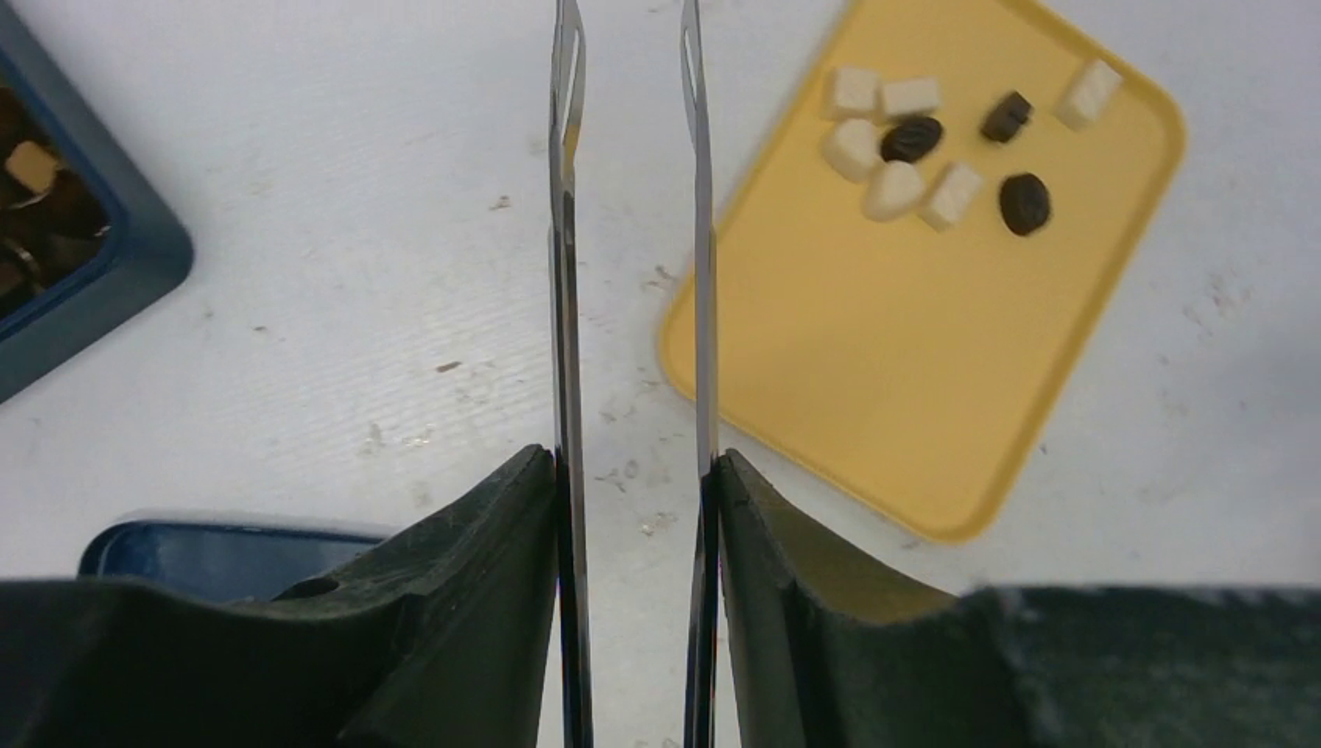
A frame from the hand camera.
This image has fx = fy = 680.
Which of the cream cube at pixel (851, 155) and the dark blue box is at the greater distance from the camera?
The cream cube
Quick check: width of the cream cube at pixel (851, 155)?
Approx. 32 mm
